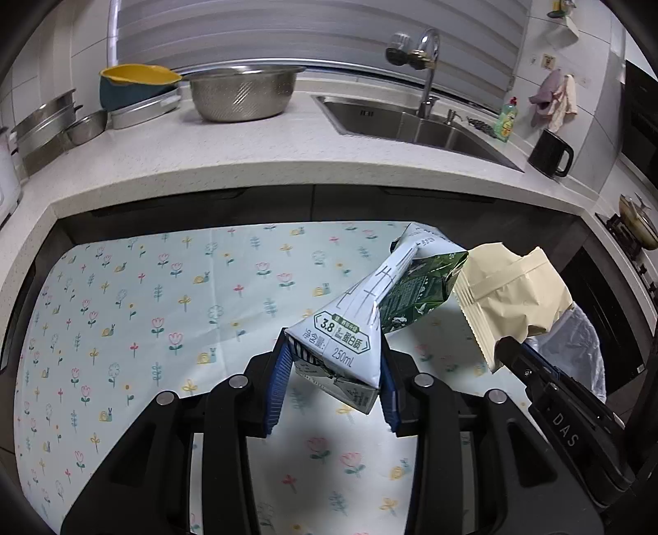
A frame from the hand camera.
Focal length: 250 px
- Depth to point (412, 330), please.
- around 246mm
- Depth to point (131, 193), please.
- around 284mm
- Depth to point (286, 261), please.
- around 291mm
